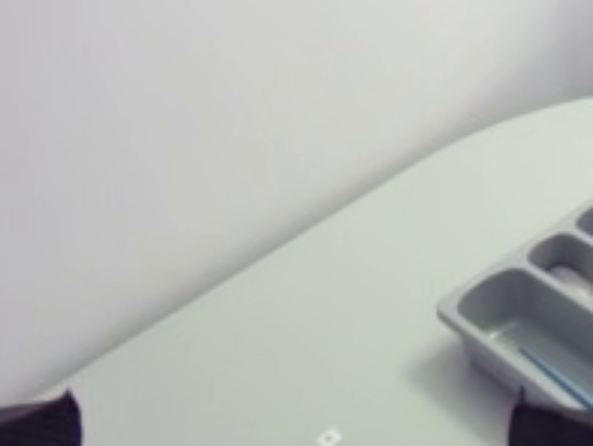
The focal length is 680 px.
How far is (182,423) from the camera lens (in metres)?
0.584

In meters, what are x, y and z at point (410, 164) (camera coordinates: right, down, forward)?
(0.149, -0.077, 0.880)

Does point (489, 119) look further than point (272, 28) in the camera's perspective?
Yes

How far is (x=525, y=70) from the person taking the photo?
0.959 metres

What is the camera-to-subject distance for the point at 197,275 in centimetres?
74.9

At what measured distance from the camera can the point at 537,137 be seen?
840 mm

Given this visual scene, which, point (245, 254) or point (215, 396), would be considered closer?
point (215, 396)

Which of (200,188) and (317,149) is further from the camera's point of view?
(317,149)

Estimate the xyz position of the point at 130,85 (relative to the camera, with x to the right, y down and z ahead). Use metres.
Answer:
(-0.160, -0.133, 0.637)

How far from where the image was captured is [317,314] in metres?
0.663

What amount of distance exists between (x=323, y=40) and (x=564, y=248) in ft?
1.152

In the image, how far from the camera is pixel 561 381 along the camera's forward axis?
1.668 ft

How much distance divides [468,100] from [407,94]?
116 millimetres

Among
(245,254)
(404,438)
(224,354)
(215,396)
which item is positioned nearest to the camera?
(404,438)

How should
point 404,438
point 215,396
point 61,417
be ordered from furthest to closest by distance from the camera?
point 215,396 > point 404,438 > point 61,417

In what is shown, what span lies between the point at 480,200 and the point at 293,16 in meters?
0.292

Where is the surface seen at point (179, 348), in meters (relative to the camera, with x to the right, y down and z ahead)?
(-0.118, 0.126, 0.673)

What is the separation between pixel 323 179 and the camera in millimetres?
808

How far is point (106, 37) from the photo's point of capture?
607mm

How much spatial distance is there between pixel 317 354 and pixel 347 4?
39.4 cm

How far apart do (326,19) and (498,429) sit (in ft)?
1.554

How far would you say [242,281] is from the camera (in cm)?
74.3

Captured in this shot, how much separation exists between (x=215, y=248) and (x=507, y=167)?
1.187 ft
